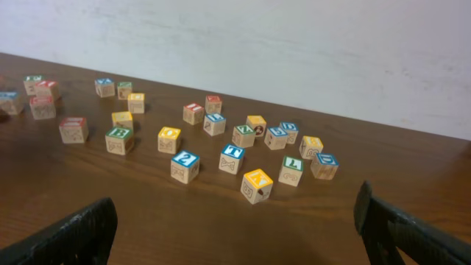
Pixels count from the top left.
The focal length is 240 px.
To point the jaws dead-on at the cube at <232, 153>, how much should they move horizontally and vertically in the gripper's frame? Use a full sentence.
To line the gripper up with the cube at <232, 153> in its own frame, it should move 2 millimeters left and 106 millimeters down.
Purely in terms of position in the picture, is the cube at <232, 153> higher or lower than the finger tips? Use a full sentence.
In the picture, the cube at <232, 153> appears higher than the finger tips.
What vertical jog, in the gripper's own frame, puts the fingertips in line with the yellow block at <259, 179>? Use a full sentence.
The TCP, moving up or down in the end effector's frame to center on the yellow block at <259, 179>, needs to go 116 millimeters down.
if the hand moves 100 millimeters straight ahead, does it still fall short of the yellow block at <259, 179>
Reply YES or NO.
YES
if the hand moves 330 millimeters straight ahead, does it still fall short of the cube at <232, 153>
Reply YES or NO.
NO
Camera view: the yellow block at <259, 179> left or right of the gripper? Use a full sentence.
The side of the gripper that the yellow block at <259, 179> is on is the right.
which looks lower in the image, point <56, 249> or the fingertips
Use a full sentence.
Point <56, 249> is lower in the image.
